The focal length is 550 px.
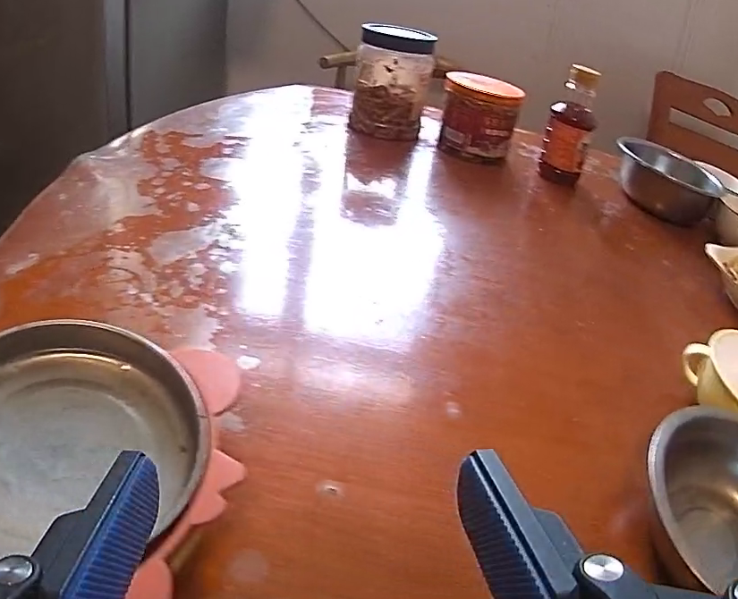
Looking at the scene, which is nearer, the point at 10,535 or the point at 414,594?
the point at 10,535

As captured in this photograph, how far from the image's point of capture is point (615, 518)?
0.27m

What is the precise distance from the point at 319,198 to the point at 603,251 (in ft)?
0.96

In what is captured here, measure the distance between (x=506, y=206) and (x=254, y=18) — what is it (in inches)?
44.03

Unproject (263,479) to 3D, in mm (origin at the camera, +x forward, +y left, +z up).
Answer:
(257, 51, -89)

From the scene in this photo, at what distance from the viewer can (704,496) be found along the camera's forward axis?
0.929 feet

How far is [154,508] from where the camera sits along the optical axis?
105 mm

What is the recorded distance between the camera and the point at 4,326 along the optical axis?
30.2 cm

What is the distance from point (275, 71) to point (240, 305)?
1.25 metres

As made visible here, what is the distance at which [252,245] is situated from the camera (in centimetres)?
42.5

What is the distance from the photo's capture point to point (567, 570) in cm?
7.6

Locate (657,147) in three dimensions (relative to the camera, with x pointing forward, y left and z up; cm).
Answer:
(69.9, -42.2, 21.9)

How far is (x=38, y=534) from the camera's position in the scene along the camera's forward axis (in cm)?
18.0

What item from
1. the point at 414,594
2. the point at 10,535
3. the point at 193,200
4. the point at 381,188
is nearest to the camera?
the point at 10,535

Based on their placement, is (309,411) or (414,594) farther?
(309,411)

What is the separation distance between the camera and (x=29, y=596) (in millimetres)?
62

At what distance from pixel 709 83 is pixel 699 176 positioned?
96.9 centimetres

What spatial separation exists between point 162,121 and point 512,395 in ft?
1.75

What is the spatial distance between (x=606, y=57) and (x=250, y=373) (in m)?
1.44

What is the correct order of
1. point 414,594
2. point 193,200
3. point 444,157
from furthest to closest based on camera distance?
point 444,157, point 193,200, point 414,594

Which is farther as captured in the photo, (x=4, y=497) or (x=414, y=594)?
(x=414, y=594)

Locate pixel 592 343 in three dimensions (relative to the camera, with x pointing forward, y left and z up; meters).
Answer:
(0.398, -0.173, -0.033)

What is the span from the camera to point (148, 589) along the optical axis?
163mm
